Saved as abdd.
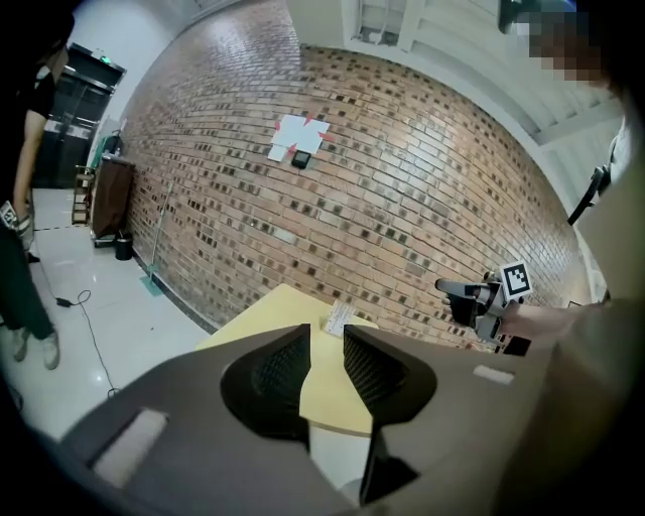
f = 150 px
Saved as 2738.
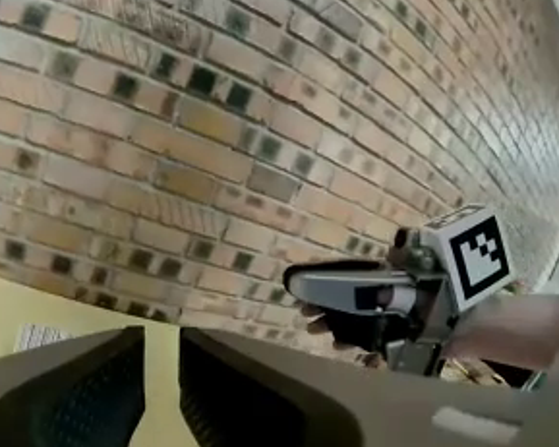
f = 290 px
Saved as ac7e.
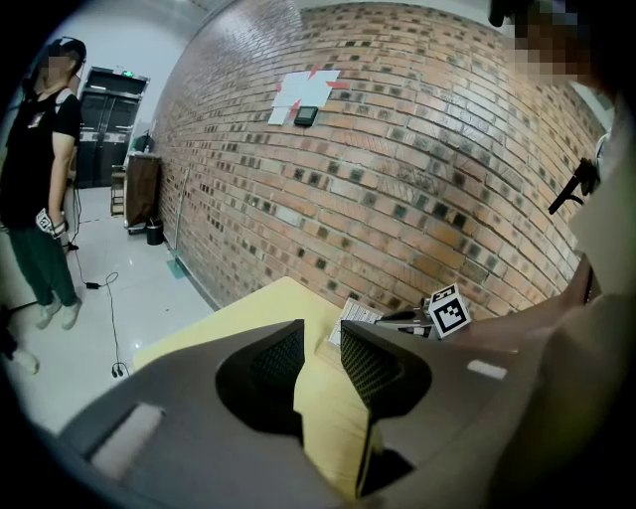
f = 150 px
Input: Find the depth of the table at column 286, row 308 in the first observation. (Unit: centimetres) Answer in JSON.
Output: {"answer_cm": 63.7}
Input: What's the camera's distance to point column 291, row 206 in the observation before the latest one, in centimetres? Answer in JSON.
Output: {"answer_cm": 65.2}
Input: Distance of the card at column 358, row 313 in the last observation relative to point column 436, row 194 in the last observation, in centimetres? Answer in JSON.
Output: {"answer_cm": 44.0}
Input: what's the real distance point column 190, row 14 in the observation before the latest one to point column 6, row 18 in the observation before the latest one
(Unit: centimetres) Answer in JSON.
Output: {"answer_cm": 31.1}
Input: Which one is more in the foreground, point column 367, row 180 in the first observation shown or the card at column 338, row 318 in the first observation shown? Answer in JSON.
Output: {"answer": "card at column 338, row 318 in the first observation shown"}
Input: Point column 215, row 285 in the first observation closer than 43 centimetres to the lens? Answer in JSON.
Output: {"answer": false}
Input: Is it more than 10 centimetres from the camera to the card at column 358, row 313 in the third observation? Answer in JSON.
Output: {"answer": true}
